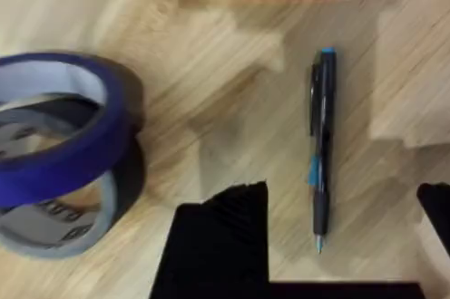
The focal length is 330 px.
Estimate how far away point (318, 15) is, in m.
0.206
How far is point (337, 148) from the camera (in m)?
0.231
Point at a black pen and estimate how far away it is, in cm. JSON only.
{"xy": [322, 98], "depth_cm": 21.1}
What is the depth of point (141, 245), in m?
0.258
